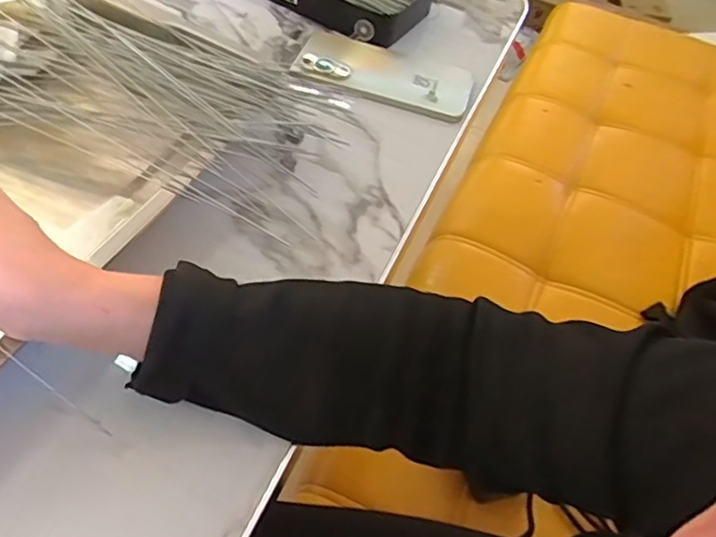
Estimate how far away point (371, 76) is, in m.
0.56
